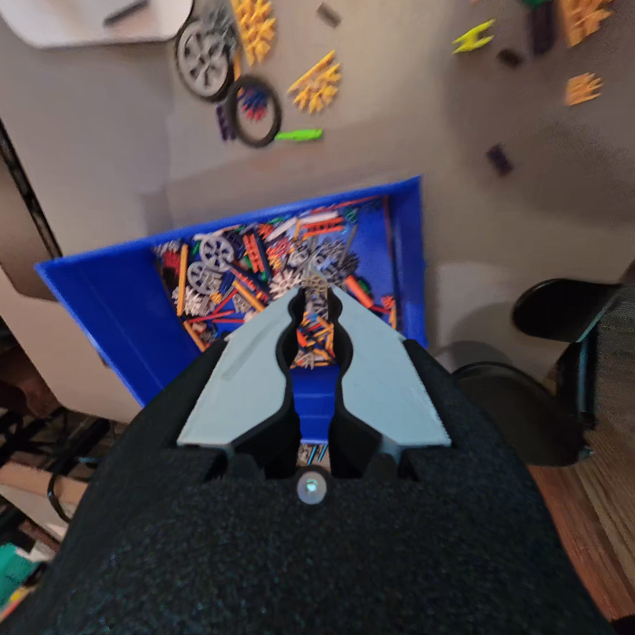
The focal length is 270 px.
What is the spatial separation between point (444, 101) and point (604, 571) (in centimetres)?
54.1

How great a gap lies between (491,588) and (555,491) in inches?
21.07

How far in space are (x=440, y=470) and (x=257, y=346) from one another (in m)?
0.063

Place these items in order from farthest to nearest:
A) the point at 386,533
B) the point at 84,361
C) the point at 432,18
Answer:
the point at 84,361 > the point at 432,18 > the point at 386,533

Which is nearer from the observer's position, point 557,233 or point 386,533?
point 386,533

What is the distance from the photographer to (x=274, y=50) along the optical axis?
0.632 feet

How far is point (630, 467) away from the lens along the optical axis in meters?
0.427

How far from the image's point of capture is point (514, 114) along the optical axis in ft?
0.610

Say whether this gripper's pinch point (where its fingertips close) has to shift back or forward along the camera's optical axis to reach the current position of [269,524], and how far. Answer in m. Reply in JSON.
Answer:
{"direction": "back", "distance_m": 0.105}

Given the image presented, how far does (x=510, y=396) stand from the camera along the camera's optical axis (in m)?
0.220

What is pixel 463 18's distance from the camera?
167mm

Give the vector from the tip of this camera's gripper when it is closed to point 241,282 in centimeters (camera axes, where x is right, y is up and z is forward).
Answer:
(-8.5, 2.3, 14.5)

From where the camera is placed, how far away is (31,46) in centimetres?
22.1

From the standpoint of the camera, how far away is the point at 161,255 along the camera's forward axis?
29.6 centimetres

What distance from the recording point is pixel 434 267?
0.252 meters

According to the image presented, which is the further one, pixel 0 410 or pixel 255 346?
pixel 0 410

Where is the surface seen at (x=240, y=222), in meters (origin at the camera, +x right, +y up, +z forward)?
(-0.049, 0.061, 0.170)

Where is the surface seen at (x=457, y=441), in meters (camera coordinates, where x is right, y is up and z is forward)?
(0.033, -0.029, 0.063)

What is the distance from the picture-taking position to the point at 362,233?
9.64 inches

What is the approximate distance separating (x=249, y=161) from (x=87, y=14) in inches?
5.83

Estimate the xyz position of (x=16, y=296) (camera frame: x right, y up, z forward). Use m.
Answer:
(-0.442, 0.030, 0.392)

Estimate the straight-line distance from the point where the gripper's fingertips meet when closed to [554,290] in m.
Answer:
0.226

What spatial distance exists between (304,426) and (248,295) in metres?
0.151

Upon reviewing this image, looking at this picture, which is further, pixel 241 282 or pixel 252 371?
pixel 241 282

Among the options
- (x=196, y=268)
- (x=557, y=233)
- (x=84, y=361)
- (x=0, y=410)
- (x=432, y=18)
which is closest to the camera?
(x=432, y=18)

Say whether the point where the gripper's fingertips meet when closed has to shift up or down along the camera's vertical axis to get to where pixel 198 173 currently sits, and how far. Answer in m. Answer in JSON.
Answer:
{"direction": "up", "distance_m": 0.119}

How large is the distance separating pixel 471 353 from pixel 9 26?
508 mm
